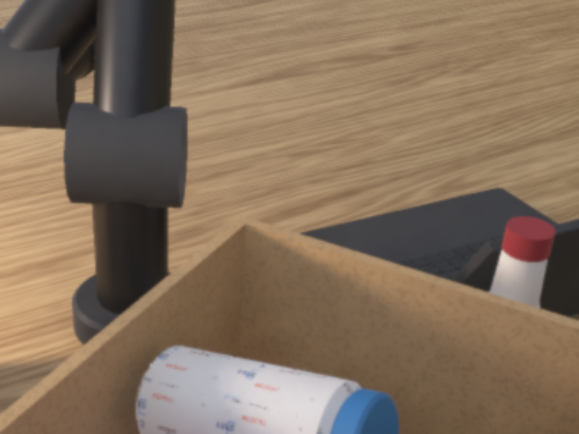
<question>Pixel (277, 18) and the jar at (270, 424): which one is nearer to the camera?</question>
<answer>the jar at (270, 424)</answer>
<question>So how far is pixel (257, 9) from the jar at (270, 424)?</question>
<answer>roughly 142.4 cm</answer>
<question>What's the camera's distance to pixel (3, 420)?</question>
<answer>roughly 41.3 cm</answer>
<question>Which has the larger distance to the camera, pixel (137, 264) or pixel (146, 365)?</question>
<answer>pixel (137, 264)</answer>
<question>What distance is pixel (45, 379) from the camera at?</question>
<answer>roughly 44.1 cm</answer>
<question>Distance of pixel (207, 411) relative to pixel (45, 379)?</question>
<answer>roughly 8.6 cm</answer>
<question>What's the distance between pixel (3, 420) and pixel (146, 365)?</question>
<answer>roughly 11.9 cm</answer>
